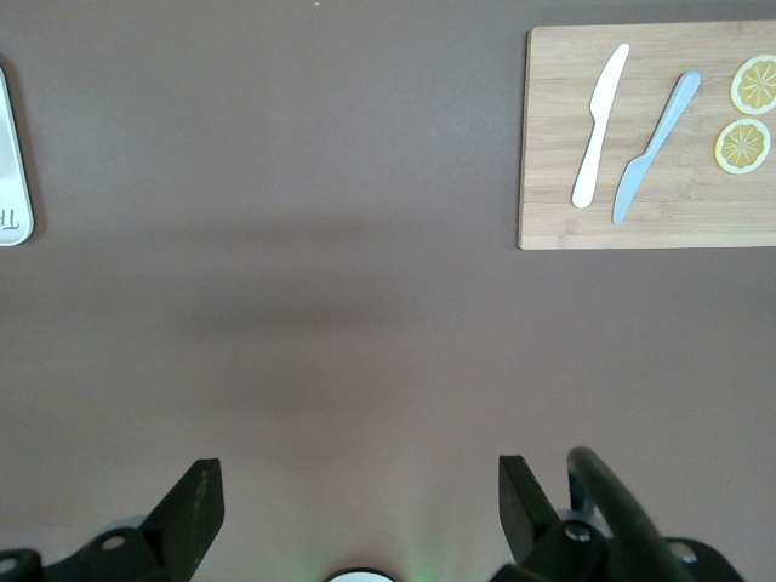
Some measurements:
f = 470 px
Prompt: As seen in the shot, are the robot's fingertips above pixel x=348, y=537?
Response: Yes.

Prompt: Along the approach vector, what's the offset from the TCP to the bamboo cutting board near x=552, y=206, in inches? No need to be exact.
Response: About 15 inches.

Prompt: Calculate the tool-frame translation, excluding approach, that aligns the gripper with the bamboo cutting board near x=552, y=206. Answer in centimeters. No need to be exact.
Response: Right 20 centimeters, then up 11 centimeters.

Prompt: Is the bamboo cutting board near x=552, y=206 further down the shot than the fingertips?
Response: No.

